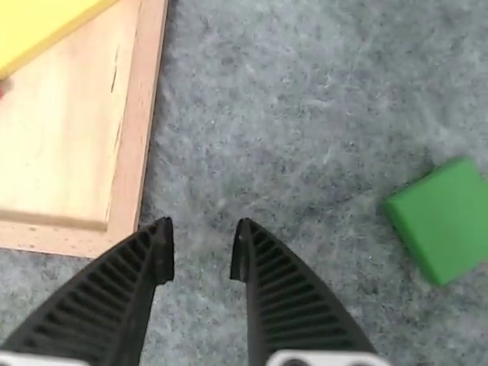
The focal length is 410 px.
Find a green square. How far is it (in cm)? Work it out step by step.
Location: (438, 215)
Edges: (425, 177), (475, 264)
Span in the image = √((475 − 425)² + (264 − 177)²) = 100 px
True span ≈ 3.7 cm
Distance = focal length × true span / span in the image = 410 × 3.7 / 100 = 15.2 cm
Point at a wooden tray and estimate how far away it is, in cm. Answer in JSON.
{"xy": [41, 172], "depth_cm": 16.1}
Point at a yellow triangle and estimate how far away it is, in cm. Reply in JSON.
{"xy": [12, 1], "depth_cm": 15.9}
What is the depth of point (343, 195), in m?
0.166
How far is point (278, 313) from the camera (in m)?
0.091
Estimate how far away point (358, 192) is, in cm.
16.6
